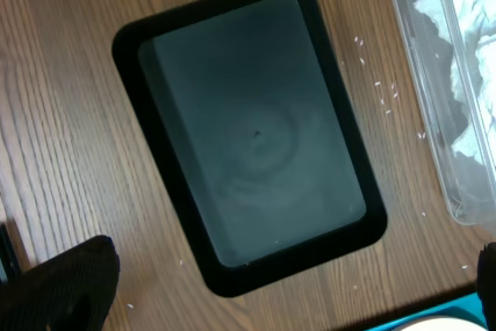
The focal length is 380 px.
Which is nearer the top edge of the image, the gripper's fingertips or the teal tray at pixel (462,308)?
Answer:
The gripper's fingertips.
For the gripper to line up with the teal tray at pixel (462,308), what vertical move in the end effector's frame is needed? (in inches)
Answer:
Down: 12.0 in.
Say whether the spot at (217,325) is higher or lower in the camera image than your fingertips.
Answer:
Lower.
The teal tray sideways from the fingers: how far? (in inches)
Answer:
Right: 7.4 in.
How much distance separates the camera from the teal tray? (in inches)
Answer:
16.9 in.
